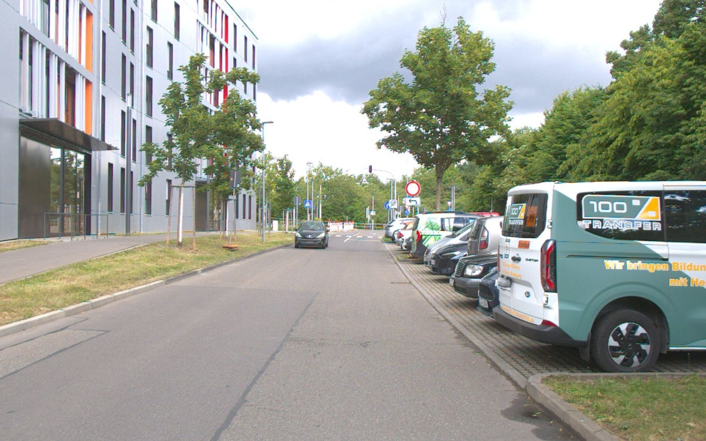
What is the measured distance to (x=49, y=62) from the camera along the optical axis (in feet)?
83.9

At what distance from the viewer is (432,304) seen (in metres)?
13.6

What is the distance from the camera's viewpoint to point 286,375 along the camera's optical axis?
23.4 ft

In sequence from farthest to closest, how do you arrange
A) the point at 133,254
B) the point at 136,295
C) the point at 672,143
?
the point at 672,143 → the point at 133,254 → the point at 136,295

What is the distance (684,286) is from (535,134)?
39558 millimetres

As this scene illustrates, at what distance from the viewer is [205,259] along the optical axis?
2147 cm

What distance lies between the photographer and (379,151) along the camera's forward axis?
28.9 metres

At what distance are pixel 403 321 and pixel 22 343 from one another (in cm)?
559

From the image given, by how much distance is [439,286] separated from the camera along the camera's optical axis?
17.1 m

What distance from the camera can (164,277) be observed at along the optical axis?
15.5 m

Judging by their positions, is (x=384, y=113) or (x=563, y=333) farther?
(x=384, y=113)

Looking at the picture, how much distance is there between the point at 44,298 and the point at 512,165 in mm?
38332

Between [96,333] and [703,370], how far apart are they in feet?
23.7

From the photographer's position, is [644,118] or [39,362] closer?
[39,362]

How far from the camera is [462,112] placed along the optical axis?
26864 mm

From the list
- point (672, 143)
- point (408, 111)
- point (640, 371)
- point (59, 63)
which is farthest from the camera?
point (408, 111)

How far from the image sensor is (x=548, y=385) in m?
6.52

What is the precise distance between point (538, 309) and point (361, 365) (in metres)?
1.99

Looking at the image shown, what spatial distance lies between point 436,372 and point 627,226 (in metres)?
2.44

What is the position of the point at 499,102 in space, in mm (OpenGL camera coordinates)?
(6051, 4635, -29029)

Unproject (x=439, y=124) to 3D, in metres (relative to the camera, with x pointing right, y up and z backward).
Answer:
(3.31, 3.50, -26.81)

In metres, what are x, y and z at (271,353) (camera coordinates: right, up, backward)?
(-0.95, -1.48, -8.09)

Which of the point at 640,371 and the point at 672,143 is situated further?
the point at 672,143
